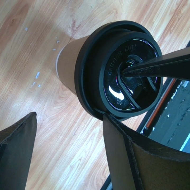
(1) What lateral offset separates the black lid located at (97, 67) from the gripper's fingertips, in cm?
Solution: Right: 2.1 cm.
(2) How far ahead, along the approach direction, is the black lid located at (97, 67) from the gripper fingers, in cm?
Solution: 1.7 cm.
